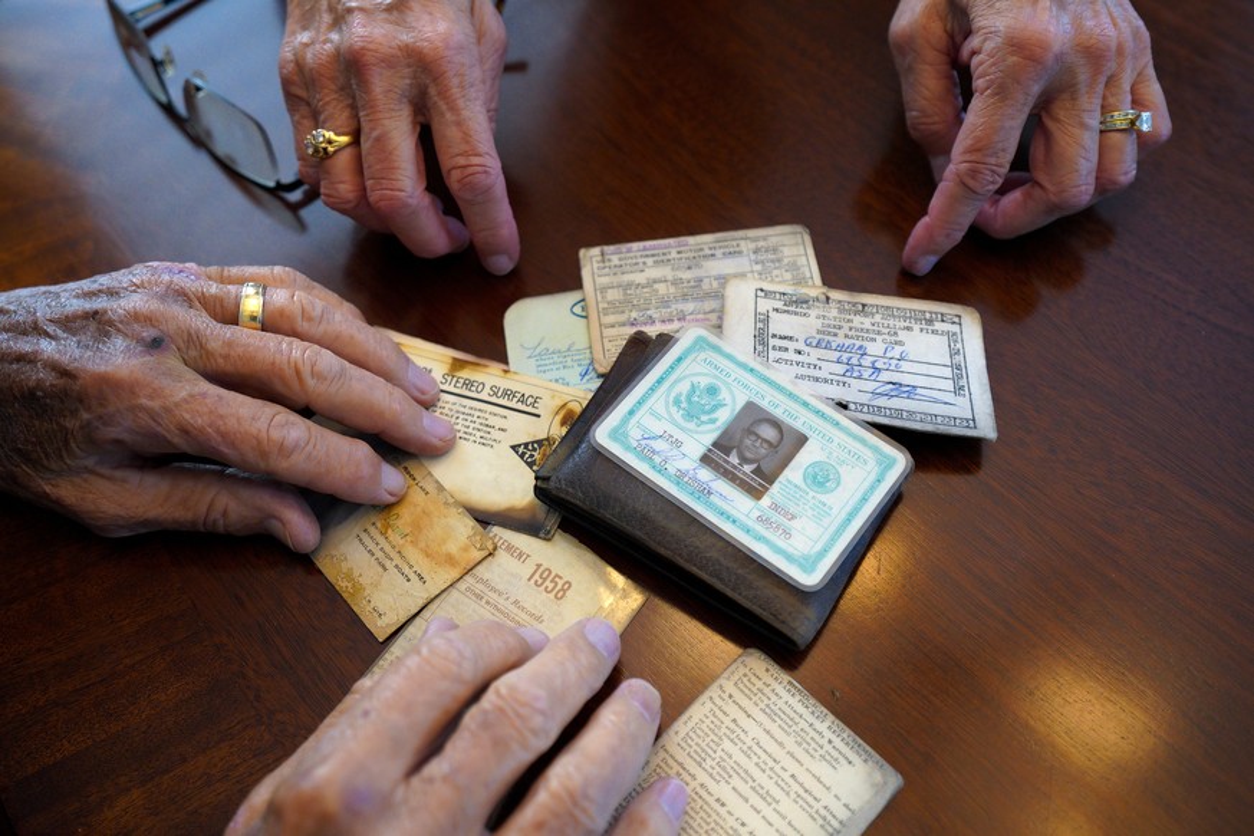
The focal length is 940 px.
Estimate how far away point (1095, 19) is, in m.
0.322
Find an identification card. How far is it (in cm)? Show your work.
Position in the image: (753, 457)
Opposite edges: (627, 391), (874, 520)
Size in the image = √((874 - 627)² + (520 - 391)²) = 279 px
True size ≈ 8.7 cm
Depth = focal length × true size / size in the image = 940 × 8.7 / 279 = 29.3 cm
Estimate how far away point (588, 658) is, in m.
0.260
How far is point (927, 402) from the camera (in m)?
0.308
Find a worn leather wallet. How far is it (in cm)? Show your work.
Position in the image: (677, 527)
Opposite edges: (568, 430), (815, 634)
Size in the image = √((815 - 568)² + (634 - 430)²) = 320 px
True size ≈ 9.6 cm
Depth = focal length × true size / size in the image = 940 × 9.6 / 320 = 28.2 cm
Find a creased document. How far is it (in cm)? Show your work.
Position in the image: (869, 352)
Opposite edges: (726, 306), (990, 392)
Size in the image = √((990 - 726)² + (392 - 306)²) = 278 px
True size ≈ 9.4 cm
Depth = focal length × true size / size in the image = 940 × 9.4 / 278 = 31.8 cm
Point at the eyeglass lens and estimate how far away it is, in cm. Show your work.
Position in the image: (230, 134)
Opposite edges: (184, 84), (277, 181)
Size in the image = √((277 - 184)² + (181 - 84)²) = 134 px
True size ≈ 5.2 cm
Depth = focal length × true size / size in the image = 940 × 5.2 / 134 = 36.5 cm
